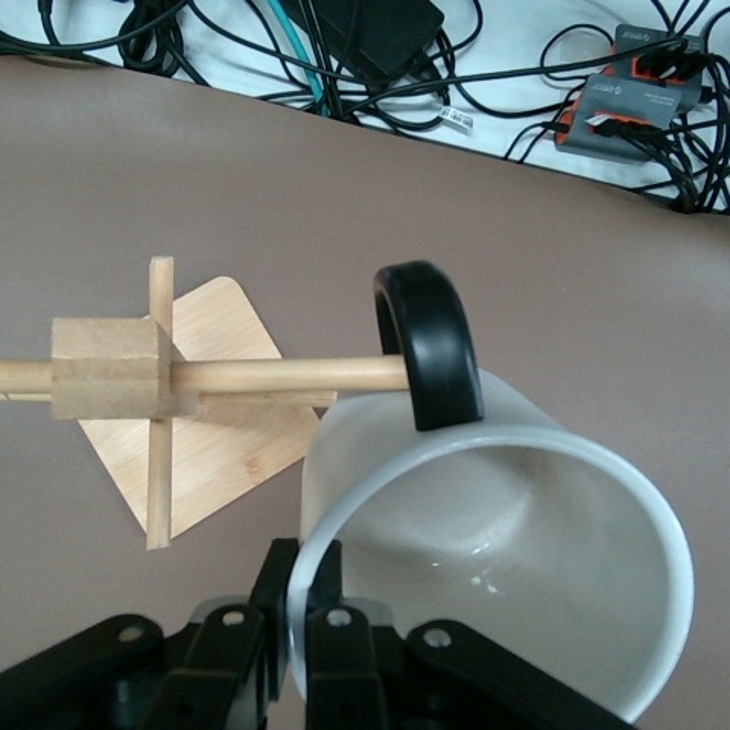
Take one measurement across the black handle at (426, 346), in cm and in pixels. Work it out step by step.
Real size ≈ 4.0 cm
Endpoints: (408, 262), (445, 428)
Size in pixels = √((445 − 408)² + (428 − 262)²) = 170 px
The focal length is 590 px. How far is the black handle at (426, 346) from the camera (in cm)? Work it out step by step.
Depth = focal length × real size / size in pixels = 590 × 4.0 / 170 = 13.9 cm
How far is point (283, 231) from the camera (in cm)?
49.6
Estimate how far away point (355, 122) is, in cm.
52.0
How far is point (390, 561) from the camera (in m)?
0.205
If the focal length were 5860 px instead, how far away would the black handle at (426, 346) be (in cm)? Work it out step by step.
Depth = focal length × real size / size in pixels = 5860 × 4.0 / 170 = 137.9 cm
